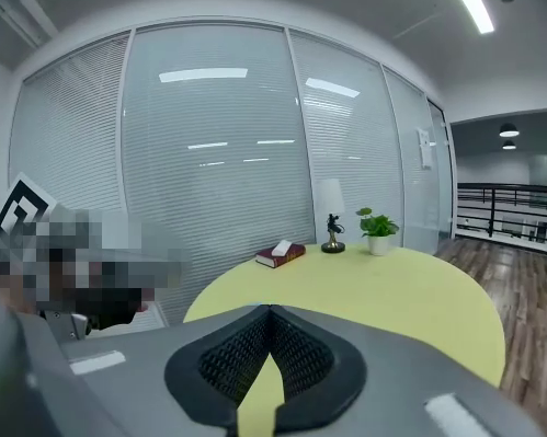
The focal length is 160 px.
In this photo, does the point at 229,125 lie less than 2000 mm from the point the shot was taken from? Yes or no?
Yes.
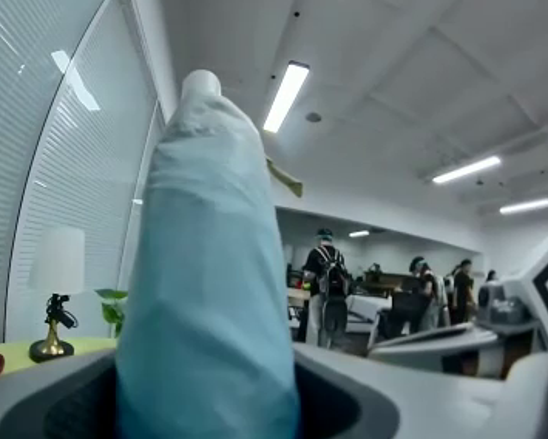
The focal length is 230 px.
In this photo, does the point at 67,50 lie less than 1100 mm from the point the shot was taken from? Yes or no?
Yes.
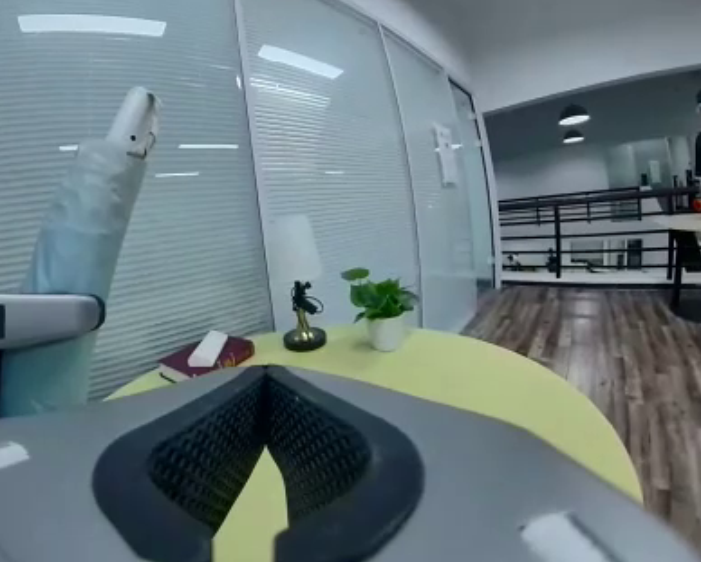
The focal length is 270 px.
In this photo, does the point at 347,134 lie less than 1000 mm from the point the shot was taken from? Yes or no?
No.
